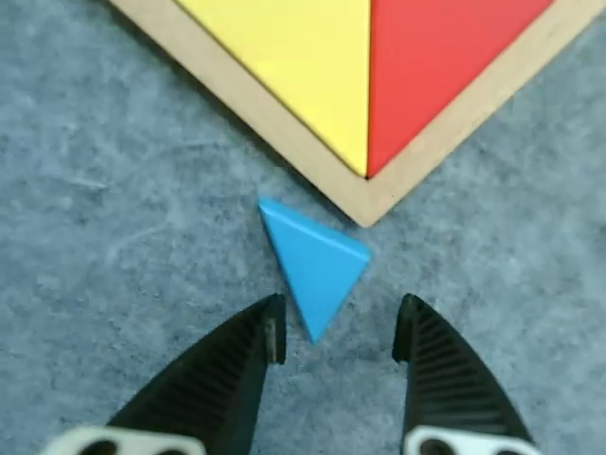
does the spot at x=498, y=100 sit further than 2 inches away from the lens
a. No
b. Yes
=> b
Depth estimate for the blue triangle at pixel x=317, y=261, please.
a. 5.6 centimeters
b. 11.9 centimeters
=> b
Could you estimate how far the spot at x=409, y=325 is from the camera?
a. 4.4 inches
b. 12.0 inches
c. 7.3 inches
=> a
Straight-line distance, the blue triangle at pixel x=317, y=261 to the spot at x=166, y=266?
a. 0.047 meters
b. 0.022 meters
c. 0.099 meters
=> a
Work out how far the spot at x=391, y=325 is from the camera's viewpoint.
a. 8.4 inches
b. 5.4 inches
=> b
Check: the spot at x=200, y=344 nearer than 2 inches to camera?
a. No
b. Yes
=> a
